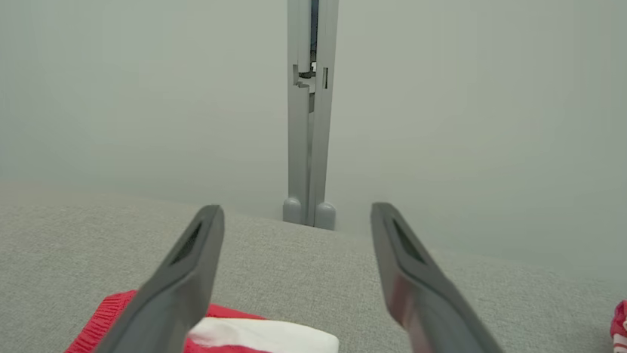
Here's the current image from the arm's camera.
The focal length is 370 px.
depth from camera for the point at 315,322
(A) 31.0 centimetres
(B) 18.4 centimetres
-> (A) 31.0 centimetres
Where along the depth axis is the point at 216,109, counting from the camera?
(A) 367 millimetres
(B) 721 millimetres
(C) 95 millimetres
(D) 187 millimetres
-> (B) 721 millimetres
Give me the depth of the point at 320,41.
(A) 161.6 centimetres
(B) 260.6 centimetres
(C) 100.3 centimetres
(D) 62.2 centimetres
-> (D) 62.2 centimetres
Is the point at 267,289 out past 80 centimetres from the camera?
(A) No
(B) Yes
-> (A) No
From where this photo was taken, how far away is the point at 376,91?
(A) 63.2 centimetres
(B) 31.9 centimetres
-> (A) 63.2 centimetres
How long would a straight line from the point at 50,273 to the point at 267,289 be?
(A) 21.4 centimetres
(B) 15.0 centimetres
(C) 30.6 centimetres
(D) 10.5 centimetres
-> (A) 21.4 centimetres
